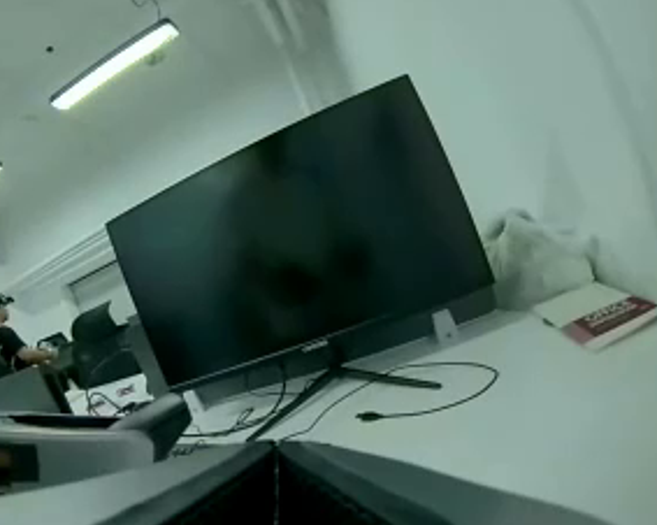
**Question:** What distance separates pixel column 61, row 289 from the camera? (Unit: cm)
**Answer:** 348.7 centimetres.

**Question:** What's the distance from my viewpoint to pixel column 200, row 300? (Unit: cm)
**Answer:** 56.7 centimetres.

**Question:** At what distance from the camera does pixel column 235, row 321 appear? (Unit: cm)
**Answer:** 56.5 centimetres.

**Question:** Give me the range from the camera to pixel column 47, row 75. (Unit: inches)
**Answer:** 88.3 inches.

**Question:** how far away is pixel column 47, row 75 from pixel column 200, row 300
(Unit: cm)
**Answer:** 322.4 centimetres.

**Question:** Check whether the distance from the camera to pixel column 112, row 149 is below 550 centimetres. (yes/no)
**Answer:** Yes.

